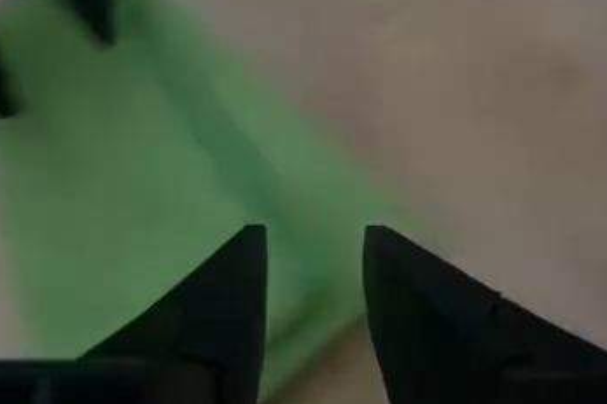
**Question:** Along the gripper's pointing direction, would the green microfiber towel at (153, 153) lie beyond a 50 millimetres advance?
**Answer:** yes

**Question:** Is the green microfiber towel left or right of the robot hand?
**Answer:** Hmm, left.

